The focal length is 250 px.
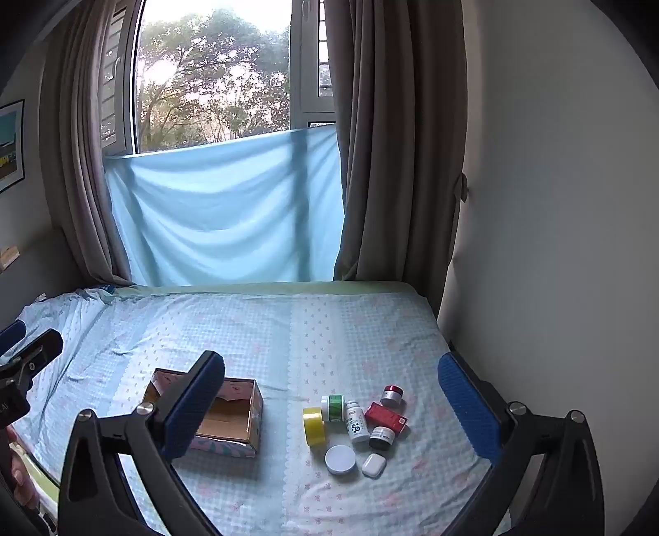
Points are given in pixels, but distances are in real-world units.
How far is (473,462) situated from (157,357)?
97.3 cm

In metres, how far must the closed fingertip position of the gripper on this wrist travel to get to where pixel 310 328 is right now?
0.70

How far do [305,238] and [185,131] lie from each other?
777mm

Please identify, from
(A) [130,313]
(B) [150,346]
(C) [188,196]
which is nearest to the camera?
(B) [150,346]

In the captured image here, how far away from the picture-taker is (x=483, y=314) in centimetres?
74.3

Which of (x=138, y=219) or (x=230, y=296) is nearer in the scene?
(x=230, y=296)

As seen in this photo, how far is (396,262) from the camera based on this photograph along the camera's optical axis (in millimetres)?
1022

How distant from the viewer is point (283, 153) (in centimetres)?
93.4

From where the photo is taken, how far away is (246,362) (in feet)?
2.29

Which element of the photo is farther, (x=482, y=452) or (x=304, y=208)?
(x=304, y=208)

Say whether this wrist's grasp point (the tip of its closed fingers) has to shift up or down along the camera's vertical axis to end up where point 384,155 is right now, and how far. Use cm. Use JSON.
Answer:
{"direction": "up", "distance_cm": 45.4}

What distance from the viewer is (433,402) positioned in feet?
1.87

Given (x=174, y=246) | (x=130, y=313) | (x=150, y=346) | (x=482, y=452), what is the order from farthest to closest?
(x=174, y=246), (x=130, y=313), (x=150, y=346), (x=482, y=452)

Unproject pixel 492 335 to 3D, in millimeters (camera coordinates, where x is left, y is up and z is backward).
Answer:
(-528, -171, -687)

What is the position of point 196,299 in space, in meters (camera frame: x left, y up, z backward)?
(0.540, -0.068, -0.924)

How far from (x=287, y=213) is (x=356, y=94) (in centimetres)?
59.6

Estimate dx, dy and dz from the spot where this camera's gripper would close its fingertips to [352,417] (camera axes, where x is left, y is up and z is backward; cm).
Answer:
(-5.0, -27.4, -39.4)

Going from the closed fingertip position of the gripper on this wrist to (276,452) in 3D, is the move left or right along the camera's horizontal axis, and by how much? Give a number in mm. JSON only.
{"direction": "left", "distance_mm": 124}

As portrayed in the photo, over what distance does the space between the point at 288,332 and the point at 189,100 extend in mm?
1088

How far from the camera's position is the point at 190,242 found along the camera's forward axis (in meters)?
1.12

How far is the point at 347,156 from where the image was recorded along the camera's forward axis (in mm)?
804

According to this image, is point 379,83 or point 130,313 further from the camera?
point 130,313

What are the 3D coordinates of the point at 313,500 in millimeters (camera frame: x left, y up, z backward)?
(35, -455, -383)

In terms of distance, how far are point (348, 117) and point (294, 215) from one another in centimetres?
49.5

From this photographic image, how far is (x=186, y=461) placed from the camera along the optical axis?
1.389ft

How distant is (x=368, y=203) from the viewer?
0.84 meters

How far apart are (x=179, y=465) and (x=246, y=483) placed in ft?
0.58
